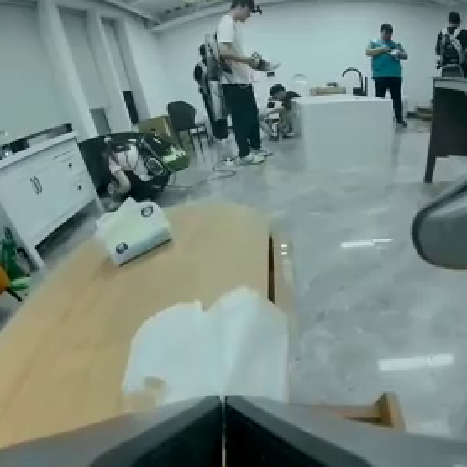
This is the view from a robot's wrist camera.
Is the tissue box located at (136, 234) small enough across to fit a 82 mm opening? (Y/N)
N

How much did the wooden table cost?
Can't tell from the photo.

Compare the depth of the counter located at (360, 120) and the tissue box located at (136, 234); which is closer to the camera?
tissue box

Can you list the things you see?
Table, white sheet, tissue pack, people, cabinet, chair, faucet

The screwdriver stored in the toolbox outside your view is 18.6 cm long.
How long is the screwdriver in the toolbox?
18.6 cm

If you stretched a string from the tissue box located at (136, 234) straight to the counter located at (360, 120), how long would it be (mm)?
2022

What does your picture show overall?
It shows a wooden table with a crumpled white sheet and a tissue pack on it, in a bright room with a shiny grey floor where several people are standing or crouching in the background.

